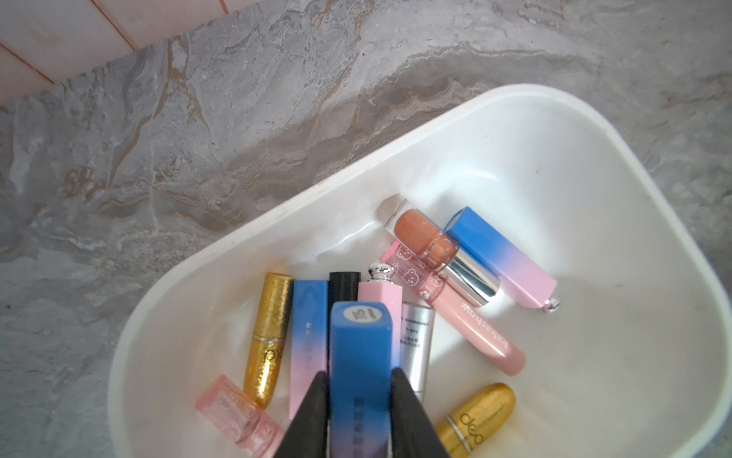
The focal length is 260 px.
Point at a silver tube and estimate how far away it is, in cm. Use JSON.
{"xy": [418, 348], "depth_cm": 14.9}
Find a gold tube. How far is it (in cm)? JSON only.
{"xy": [269, 337], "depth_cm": 14.8}
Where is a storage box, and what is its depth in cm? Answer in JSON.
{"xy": [555, 190], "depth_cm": 15.2}
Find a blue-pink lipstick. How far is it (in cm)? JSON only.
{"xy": [358, 337], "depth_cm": 7.4}
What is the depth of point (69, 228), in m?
0.165
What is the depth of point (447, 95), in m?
0.192
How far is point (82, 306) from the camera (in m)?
0.159
